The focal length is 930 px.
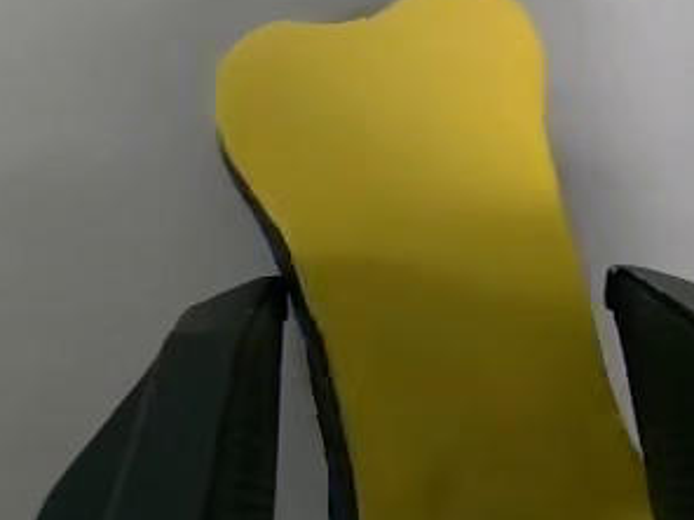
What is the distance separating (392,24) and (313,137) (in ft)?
0.054

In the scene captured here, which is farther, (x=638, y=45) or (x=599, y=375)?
(x=638, y=45)

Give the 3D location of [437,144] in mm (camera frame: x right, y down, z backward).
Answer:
(10, -13, -100)

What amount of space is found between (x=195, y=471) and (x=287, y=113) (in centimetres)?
4.4

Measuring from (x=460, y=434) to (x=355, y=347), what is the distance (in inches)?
0.53

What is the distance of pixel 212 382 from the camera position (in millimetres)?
75

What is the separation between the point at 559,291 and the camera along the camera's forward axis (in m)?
0.098

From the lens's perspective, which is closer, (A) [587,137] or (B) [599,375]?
(B) [599,375]

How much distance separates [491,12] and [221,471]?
0.204ft

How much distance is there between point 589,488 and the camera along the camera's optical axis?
94mm

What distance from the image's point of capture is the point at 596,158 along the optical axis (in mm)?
128

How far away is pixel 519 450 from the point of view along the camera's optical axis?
93 mm

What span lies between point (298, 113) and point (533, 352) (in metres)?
0.035

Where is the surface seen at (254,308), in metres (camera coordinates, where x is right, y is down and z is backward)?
(-0.009, 0.005, -0.089)

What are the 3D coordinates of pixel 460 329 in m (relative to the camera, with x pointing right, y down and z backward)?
(0.012, 0.007, -0.094)

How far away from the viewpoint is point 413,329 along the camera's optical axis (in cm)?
9.4

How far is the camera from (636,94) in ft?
0.424

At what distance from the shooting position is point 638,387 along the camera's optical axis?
9.7 cm

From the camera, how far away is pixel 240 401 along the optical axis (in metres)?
0.077
